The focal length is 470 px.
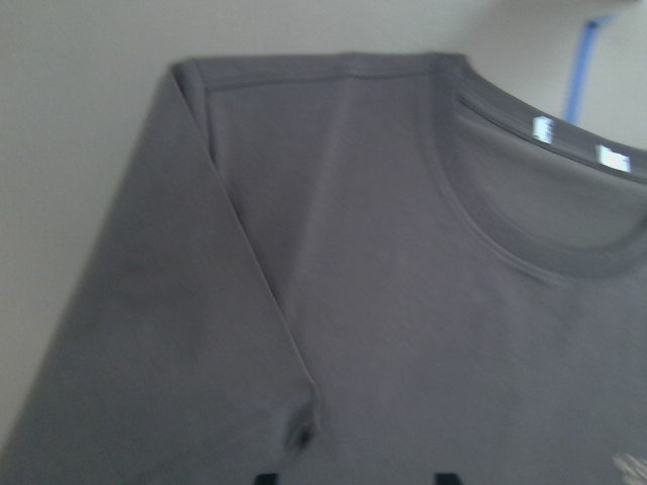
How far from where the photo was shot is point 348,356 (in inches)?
9.56

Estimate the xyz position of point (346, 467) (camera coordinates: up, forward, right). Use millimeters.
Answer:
(-111, 236, 11)

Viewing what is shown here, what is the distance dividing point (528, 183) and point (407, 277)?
0.099 metres

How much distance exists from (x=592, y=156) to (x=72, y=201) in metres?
0.301

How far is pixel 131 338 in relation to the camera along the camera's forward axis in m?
0.219

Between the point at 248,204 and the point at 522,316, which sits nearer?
the point at 248,204

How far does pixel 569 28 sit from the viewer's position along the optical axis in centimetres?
30.7

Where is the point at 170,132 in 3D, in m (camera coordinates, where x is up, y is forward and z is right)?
(0.056, 0.235, -0.077)

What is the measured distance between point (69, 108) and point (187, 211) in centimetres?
7.4

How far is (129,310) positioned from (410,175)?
16.3 cm

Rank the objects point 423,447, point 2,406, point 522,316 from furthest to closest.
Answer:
point 522,316 → point 423,447 → point 2,406

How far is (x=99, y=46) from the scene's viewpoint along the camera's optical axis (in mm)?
232

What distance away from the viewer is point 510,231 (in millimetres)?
277

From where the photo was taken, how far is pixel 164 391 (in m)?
0.219

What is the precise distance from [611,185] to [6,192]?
0.339 m

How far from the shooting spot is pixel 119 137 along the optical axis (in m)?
0.229

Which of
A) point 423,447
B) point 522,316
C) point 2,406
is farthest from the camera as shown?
point 522,316

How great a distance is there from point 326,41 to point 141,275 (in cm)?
16.0

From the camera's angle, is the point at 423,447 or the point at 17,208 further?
the point at 423,447

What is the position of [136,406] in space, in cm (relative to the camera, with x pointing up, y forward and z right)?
(-7.4, 21.5, -8.6)

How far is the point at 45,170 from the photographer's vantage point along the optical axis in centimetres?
21.9

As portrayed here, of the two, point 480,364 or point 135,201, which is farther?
point 480,364

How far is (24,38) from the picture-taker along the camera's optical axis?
0.224 metres
